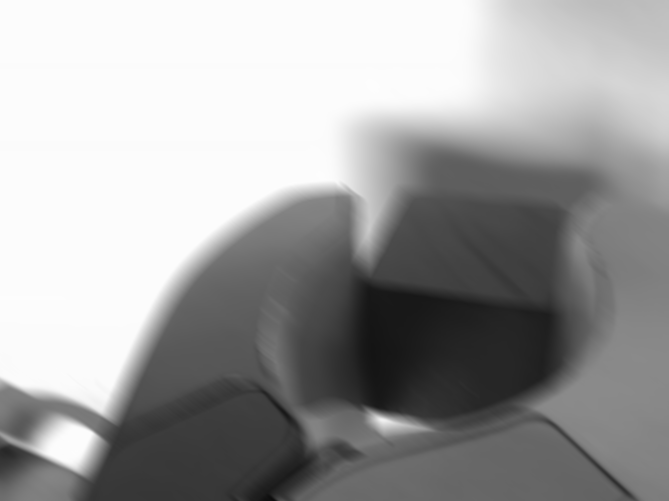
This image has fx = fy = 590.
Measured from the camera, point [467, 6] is 6.4 inches away.
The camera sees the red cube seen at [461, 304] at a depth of 4.3 inches.
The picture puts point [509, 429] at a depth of 2.4 inches.
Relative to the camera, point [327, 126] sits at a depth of 7.7 inches.
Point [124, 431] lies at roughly 2.8 inches from the camera.
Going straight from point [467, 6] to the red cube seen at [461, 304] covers 3.8 inches.
